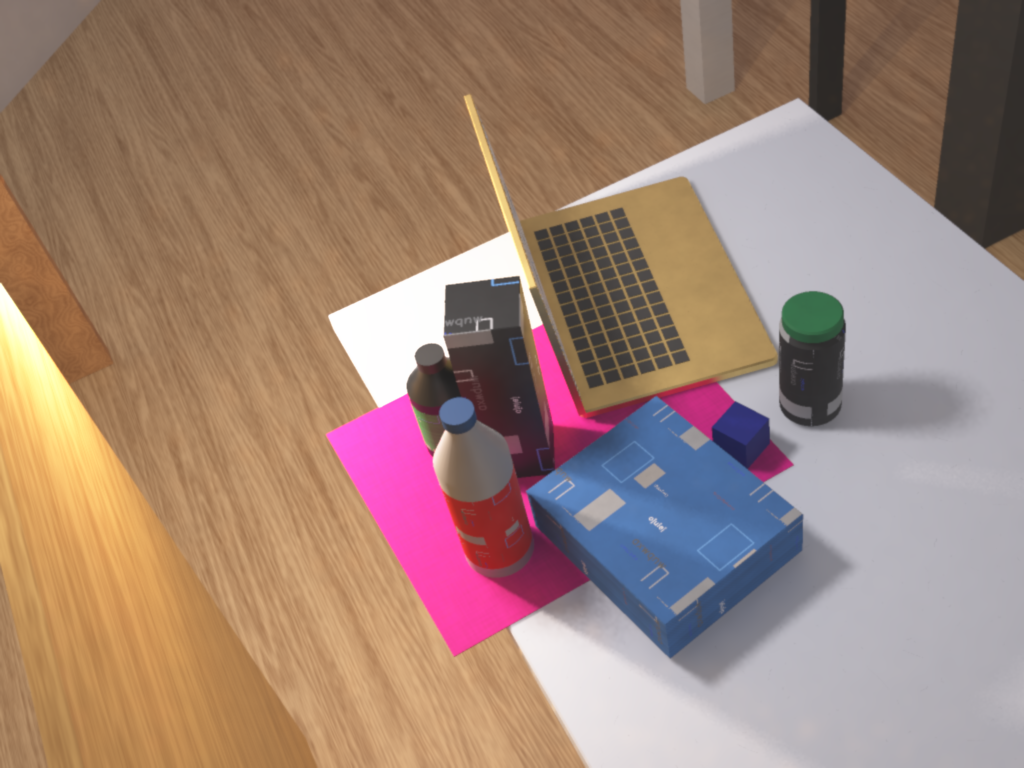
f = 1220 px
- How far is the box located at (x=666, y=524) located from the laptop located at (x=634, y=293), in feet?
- 1.1 ft
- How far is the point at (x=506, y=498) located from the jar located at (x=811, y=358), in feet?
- 1.0 ft
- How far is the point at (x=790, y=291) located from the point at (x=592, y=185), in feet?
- 5.0 ft
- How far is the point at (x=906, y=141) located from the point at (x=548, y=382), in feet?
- 5.7 ft
